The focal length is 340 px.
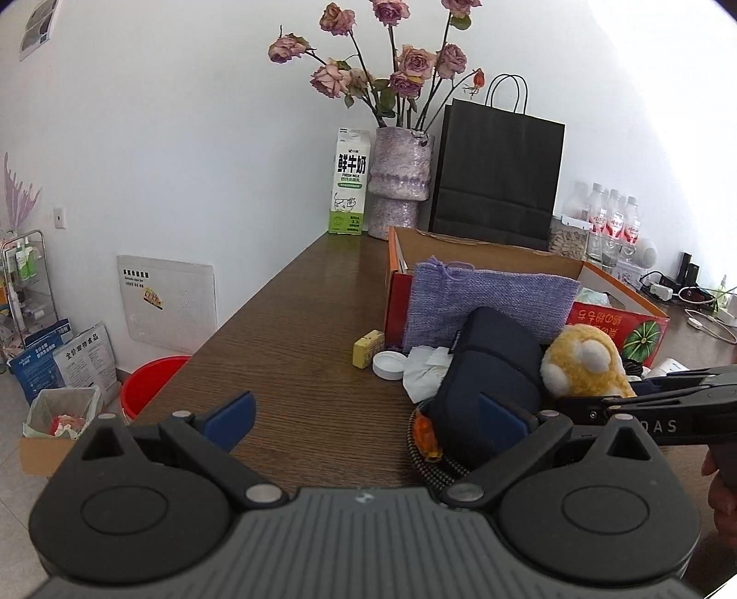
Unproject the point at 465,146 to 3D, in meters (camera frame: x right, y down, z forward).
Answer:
(0.202, -0.328, 0.624)

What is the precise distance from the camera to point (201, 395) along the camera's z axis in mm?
221

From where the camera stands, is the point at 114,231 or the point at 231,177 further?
the point at 114,231

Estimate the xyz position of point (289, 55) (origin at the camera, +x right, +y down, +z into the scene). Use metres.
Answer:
(-0.144, -0.479, 0.512)

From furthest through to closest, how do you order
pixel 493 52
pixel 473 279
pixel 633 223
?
pixel 633 223 → pixel 493 52 → pixel 473 279

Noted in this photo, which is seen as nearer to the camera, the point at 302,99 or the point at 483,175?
the point at 483,175

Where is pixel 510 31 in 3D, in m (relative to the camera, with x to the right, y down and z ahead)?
(0.349, -0.666, 0.570)

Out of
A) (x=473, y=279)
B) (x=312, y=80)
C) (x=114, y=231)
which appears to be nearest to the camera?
(x=473, y=279)

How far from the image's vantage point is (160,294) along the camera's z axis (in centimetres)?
97.5

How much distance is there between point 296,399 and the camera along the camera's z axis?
0.234 metres

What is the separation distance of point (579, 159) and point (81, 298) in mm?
1762

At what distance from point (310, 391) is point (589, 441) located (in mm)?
198

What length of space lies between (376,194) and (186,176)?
0.553m

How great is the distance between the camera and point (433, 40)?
0.614 meters

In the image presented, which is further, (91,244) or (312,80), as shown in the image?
(91,244)

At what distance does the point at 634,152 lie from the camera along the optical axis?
0.628m

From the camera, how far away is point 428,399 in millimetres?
216

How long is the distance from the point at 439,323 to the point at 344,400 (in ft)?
0.320

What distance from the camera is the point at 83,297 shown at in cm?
104.5

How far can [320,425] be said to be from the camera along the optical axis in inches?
8.40

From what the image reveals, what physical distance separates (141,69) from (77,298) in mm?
929

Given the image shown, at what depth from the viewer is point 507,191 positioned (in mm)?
640

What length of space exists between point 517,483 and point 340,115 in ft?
2.708
